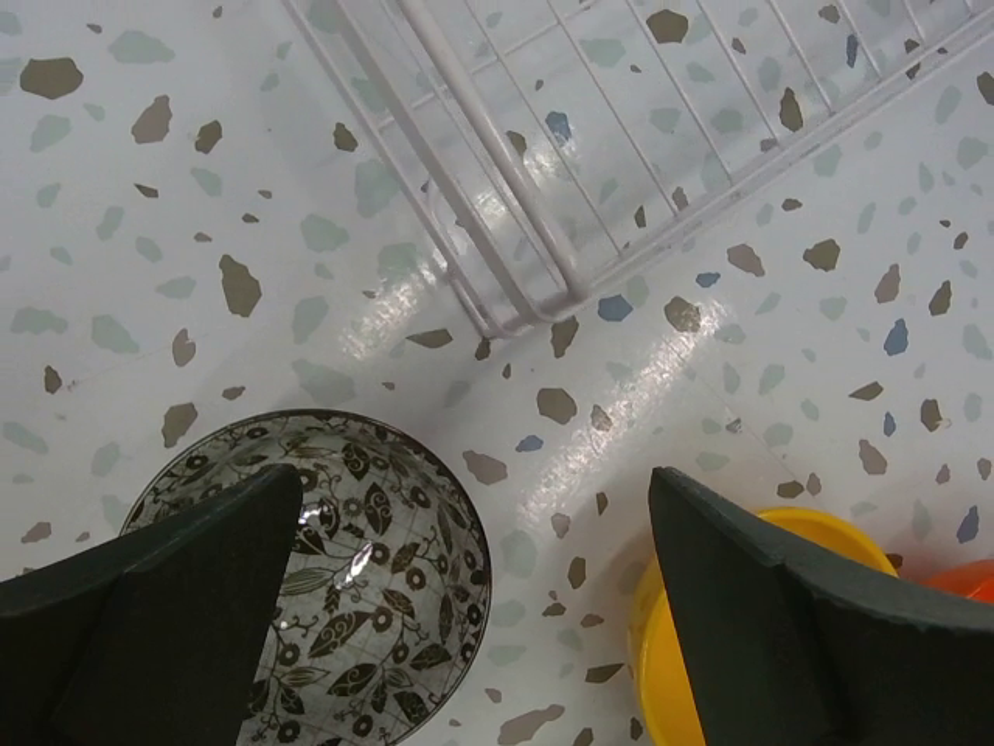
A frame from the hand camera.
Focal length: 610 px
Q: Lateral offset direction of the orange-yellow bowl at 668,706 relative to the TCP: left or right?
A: Hmm, right.
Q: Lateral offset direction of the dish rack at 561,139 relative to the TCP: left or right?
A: Hmm, right.
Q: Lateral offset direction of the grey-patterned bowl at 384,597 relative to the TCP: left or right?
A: Hmm, left.
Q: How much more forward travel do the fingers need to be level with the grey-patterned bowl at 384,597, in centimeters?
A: Looks like 1.4 cm.
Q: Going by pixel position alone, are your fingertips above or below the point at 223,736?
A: In the photo, the fingertips are above the point at 223,736.
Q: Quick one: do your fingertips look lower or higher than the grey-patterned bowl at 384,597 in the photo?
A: In the photo, the fingertips appear higher than the grey-patterned bowl at 384,597.
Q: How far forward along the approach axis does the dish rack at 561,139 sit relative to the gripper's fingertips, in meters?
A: Around 0.172 m forward.
